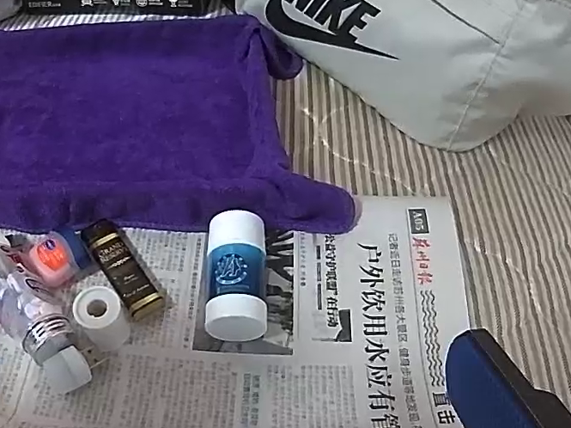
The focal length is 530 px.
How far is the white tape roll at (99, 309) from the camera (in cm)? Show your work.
Physical size ~ 3.9 cm
Edge pixels: (83, 289), (121, 345)
Apparent size = sqrt((121 - 83)**2 + (345 - 289)**2) = 68 px
Depth = focal length * physical size / apparent size = 530 * 3.9 / 68 = 30.4 cm
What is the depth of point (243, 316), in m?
0.284
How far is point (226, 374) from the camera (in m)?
0.293
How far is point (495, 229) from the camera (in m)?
0.358
